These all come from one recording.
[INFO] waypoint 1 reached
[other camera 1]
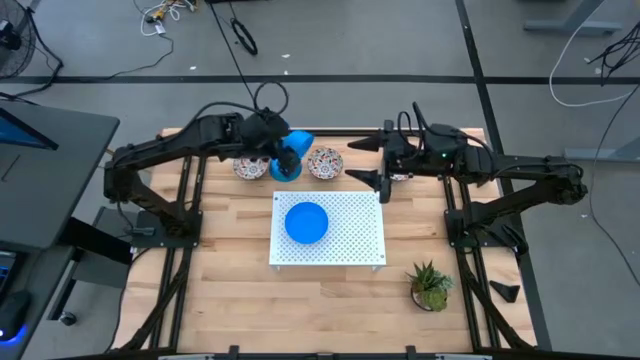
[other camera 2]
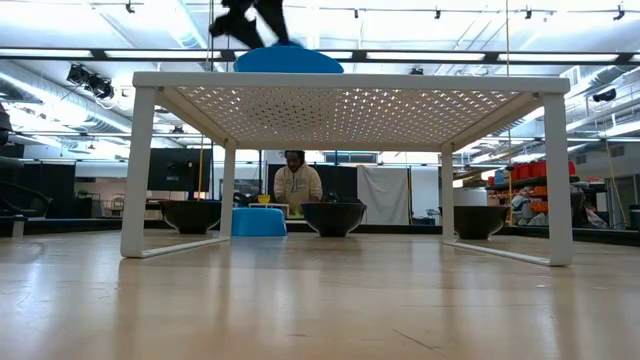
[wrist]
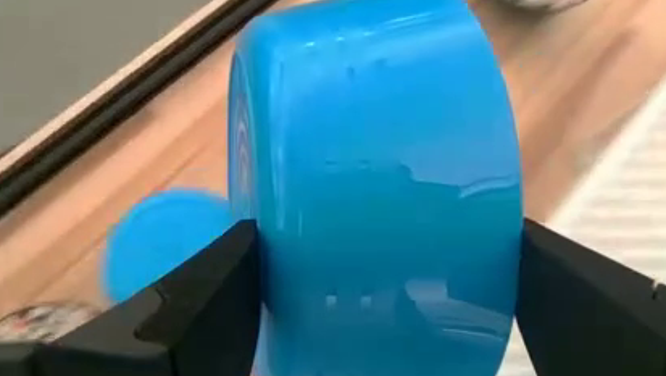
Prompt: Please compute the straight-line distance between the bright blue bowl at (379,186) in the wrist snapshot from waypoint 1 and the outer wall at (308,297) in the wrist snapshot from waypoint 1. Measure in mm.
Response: approximately 24 mm

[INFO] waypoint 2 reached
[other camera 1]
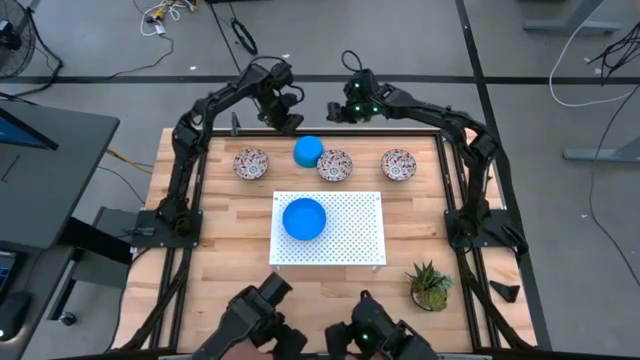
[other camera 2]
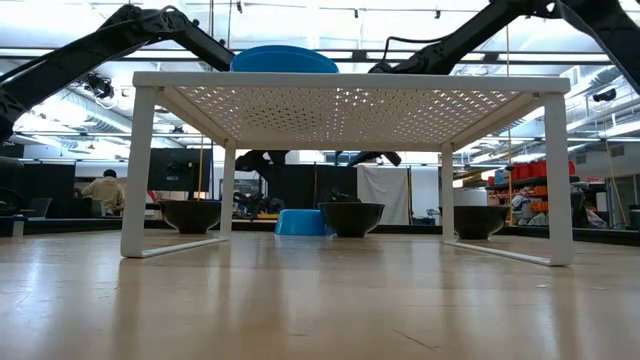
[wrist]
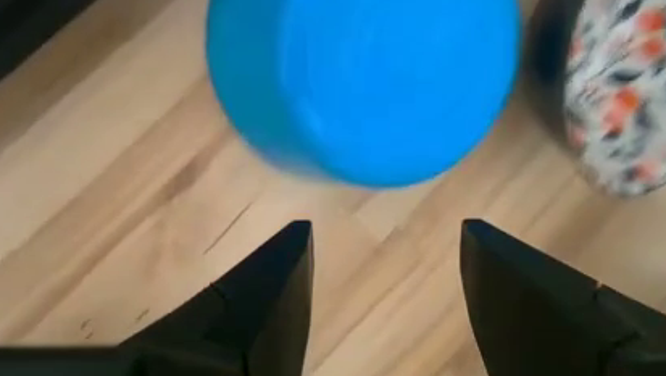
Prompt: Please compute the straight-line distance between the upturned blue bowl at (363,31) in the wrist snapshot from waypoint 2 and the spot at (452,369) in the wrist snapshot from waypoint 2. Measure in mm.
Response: approximately 212 mm

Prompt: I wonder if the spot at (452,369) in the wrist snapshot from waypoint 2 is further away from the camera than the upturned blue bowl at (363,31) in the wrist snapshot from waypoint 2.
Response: yes

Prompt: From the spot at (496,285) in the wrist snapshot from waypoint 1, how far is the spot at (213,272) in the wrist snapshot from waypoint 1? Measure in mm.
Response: approximately 52 mm

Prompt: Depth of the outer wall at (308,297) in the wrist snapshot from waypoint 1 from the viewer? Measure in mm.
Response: approximately 98 mm

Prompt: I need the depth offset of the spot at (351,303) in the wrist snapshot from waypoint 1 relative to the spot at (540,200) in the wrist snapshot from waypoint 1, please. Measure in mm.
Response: approximately -335 mm

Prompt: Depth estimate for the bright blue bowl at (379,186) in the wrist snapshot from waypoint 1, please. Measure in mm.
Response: approximately 94 mm

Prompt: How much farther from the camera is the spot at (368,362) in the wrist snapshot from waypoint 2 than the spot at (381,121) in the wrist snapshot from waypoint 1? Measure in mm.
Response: 169 mm

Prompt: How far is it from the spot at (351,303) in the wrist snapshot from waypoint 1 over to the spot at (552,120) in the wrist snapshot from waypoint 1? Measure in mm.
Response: approximately 414 mm

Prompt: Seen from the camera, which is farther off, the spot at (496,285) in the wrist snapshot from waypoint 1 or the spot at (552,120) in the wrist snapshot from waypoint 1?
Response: the spot at (552,120) in the wrist snapshot from waypoint 1

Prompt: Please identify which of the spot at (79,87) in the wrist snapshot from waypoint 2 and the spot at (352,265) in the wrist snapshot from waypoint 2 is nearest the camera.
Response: the spot at (79,87) in the wrist snapshot from waypoint 2

